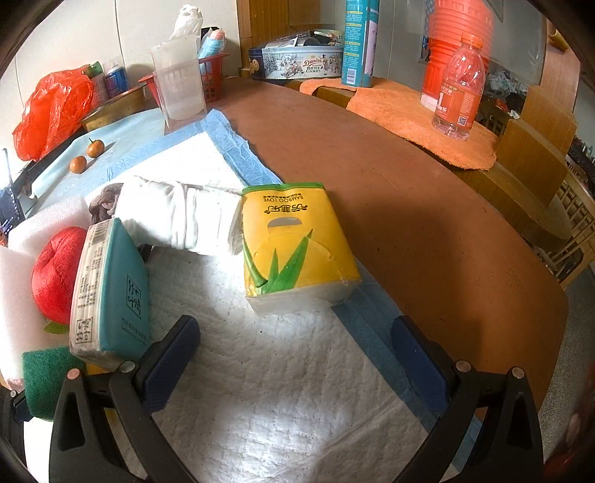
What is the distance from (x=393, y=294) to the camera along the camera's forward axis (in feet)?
0.408

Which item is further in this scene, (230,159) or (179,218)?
(230,159)

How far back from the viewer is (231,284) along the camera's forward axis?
129 mm

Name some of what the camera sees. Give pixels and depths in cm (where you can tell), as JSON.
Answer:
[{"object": "clear container", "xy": [182, 86]}, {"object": "orange bag", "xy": [52, 112]}, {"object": "red basket", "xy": [212, 78], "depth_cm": 31.4}, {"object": "brown table", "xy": [409, 223], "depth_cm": 15.8}, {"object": "teal-sided tissue pack", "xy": [112, 290], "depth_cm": 7.6}, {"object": "yellow tissue pack", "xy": [294, 245], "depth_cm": 10.7}]

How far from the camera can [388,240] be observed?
0.148 m

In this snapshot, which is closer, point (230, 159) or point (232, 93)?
point (230, 159)

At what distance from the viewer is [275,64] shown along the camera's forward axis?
391 mm

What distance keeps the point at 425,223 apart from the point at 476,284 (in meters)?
0.063

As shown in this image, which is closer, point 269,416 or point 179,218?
point 269,416

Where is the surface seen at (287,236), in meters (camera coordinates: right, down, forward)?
(-0.004, -0.007, 0.111)

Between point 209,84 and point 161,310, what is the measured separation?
40.9 centimetres

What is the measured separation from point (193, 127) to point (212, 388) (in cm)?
28.9

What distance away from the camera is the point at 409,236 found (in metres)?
0.150

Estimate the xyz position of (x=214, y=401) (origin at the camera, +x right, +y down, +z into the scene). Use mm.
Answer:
(-40, 73, 90)

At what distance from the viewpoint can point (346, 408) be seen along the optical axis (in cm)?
8.8

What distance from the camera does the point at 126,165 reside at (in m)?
0.220

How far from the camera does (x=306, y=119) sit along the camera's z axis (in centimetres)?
26.7

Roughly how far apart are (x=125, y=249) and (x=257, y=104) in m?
0.321
